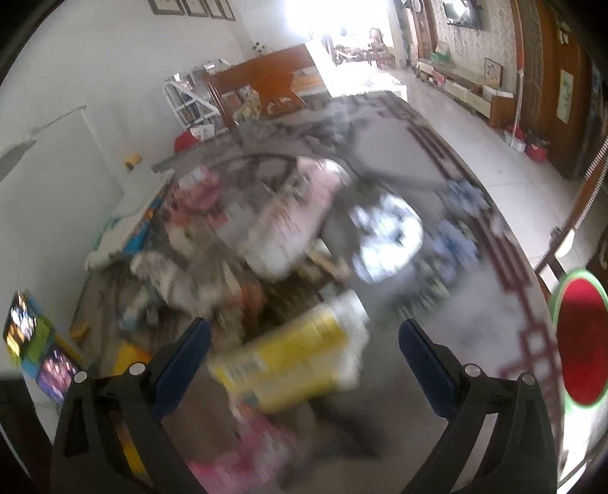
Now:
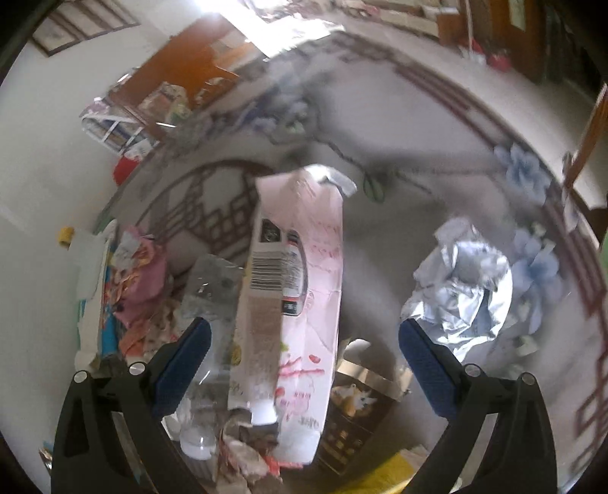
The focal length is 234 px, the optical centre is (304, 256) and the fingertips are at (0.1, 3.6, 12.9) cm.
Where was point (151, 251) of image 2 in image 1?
[214, 180]
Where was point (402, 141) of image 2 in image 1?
[389, 167]
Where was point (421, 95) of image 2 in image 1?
[416, 145]
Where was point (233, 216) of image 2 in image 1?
[274, 184]
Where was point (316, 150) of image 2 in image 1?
[337, 161]
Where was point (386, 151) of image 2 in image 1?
[377, 170]
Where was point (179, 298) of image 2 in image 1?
[217, 216]
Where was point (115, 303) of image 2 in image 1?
[171, 204]
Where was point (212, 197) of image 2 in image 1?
[263, 172]
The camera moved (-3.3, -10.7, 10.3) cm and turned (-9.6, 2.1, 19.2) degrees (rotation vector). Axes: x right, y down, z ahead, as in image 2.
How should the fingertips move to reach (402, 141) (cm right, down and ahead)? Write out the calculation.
Match in image 1: (389, 167)
Lens distortion: too large to triangulate
Estimated depth ≈ 18.3 cm
Right of the camera ≈ 9.0 cm
Down from the camera ≈ -10.6 cm
From the fingertips = (right, down, depth) - fingertips = (9.0, -10.6, 18.3) - (0.1, 3.6, 12.9) = (8.9, -14.2, 5.4) cm
Is that point where the fingertips would close? no
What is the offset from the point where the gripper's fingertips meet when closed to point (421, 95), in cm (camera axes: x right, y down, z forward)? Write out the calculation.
Match in image 1: (416, 145)
Lens distortion: too large to triangulate
Estimated depth ≈ 19.1 cm
Right of the camera ≈ 13.1 cm
Down from the camera ≈ -18.1 cm
From the fingertips = (right, down, depth) - fingertips = (13.1, -18.1, 19.1) - (0.1, 3.6, 12.9) = (13.0, -21.7, 6.2) cm
Is that point where the fingertips would close? no
